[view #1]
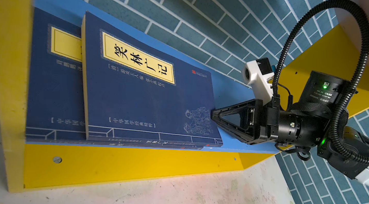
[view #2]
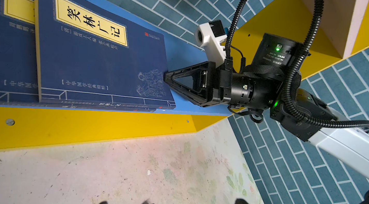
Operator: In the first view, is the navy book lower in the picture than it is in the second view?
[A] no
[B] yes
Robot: B
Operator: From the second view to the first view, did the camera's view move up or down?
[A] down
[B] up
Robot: B
